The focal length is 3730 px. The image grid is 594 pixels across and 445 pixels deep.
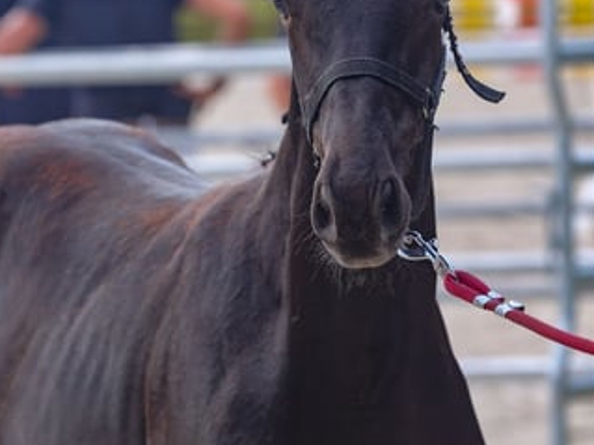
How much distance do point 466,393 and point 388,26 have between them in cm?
80

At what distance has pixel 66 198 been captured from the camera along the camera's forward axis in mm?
6616

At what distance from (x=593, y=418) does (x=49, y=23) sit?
8.48 ft

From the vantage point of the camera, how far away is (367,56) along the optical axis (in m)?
4.47

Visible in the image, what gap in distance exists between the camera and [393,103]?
14.7 feet

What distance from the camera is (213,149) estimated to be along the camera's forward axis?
84.5 ft

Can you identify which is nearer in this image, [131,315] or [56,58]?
[131,315]

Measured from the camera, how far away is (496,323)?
662 inches

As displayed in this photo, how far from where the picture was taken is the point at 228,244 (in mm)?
5238

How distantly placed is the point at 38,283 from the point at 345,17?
1.95 m

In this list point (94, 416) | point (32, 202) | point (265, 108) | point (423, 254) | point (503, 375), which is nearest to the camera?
point (423, 254)

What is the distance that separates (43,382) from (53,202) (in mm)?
714

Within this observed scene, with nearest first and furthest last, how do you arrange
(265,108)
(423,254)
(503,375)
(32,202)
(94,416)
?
(423,254) < (94,416) < (32,202) < (503,375) < (265,108)

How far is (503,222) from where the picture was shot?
73.5 feet

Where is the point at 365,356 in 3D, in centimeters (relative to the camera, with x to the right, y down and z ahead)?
(9, 17, 481)

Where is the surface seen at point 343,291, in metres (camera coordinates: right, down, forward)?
(0.06, 0.09, 4.77)

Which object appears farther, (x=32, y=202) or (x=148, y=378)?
(x=32, y=202)

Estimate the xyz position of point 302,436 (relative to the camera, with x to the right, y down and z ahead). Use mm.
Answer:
(7, 274, 4776)

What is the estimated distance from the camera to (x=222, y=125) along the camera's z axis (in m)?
31.1

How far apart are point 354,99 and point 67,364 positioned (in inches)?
62.0

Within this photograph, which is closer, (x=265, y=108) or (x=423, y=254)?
(x=423, y=254)

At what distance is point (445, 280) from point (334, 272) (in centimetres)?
44

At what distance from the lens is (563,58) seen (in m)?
11.4
